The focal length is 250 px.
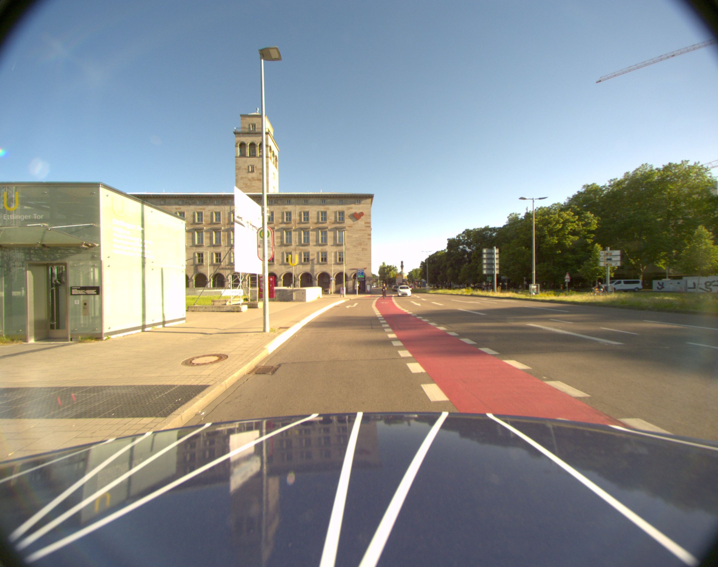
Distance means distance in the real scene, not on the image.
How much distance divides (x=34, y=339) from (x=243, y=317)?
664 centimetres

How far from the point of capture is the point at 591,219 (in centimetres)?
4582

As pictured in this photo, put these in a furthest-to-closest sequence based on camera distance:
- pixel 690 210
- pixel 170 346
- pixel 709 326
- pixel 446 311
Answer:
pixel 690 210 → pixel 446 311 → pixel 709 326 → pixel 170 346

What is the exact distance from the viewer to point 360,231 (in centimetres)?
5103

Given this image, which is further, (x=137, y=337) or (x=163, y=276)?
(x=163, y=276)

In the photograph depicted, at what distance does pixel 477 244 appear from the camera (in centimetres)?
6963

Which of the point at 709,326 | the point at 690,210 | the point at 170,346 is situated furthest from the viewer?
the point at 690,210

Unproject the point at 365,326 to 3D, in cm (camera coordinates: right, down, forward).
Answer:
(20, 164, 1017)

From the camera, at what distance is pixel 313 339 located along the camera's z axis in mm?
7954

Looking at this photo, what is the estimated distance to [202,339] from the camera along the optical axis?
778cm

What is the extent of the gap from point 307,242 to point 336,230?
21.1 feet

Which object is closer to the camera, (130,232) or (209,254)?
(130,232)

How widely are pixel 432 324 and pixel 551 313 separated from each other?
6419mm

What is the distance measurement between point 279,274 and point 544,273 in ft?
174

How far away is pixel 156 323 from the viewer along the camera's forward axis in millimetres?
8645

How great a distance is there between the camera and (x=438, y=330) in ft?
27.3

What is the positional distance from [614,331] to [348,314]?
10849mm

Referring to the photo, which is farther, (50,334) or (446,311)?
(446,311)

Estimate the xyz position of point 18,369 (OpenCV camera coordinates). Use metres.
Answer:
(-6.59, 1.61, 4.87)

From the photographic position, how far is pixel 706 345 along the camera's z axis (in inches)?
226

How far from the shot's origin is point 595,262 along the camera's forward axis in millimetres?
31461

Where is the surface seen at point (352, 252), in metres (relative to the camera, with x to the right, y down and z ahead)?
(-1.60, -6.88, 51.55)

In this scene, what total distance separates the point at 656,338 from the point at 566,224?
59.3 m
